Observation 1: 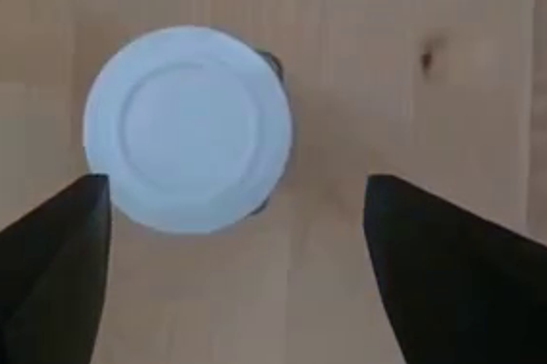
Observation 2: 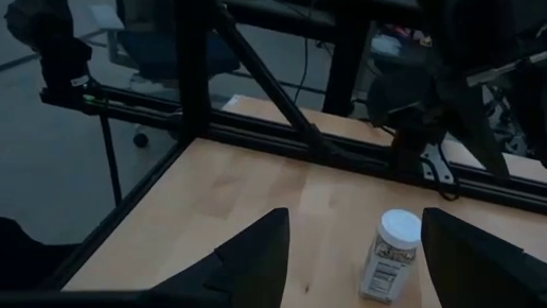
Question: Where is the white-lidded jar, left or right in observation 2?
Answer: Right.

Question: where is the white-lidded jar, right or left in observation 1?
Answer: Left.

